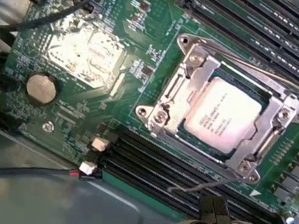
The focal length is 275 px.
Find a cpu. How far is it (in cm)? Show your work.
Location: (222, 114)
Edge pixels: (198, 100), (252, 135)
Apparent size = sqrt((252 - 198)^2 + (135 - 100)^2) = 64 px
Physical size: about 4.4 cm
Depth = focal length * physical size / apparent size = 275 * 4.4 / 64 = 18.9 cm
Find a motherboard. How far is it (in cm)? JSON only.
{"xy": [146, 56], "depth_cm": 18.0}
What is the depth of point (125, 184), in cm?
20.5
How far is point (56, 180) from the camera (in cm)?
18.7
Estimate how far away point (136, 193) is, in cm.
20.6
